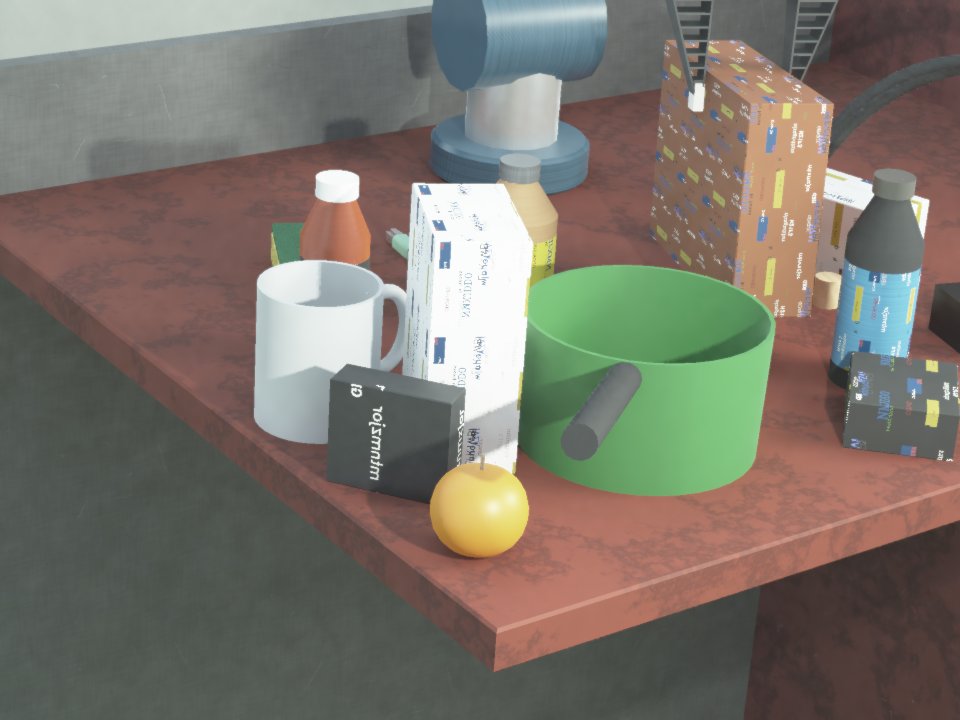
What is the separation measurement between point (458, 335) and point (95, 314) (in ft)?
1.21

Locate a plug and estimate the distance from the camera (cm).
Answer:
[398,242], 184.0 cm

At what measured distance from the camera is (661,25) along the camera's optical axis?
2.27 meters

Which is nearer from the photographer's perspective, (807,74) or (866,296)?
(866,296)

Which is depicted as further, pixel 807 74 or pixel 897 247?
pixel 807 74

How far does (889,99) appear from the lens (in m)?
1.92

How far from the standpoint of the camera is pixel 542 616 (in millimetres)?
1335

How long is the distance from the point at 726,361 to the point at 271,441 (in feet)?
1.02

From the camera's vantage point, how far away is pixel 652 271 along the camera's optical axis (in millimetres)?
1593

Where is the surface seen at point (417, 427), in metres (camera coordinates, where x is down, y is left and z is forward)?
(0.043, 0.039, 1.433)

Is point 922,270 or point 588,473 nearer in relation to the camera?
point 588,473

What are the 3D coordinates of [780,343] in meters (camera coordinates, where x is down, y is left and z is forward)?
(-0.013, -0.229, 1.725)

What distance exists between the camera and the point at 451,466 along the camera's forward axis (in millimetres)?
1444

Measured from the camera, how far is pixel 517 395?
1474 mm

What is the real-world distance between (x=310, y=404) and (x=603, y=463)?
0.654 ft

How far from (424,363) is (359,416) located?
59 mm

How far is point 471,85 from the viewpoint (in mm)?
1955

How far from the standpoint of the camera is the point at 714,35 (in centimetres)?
232.0
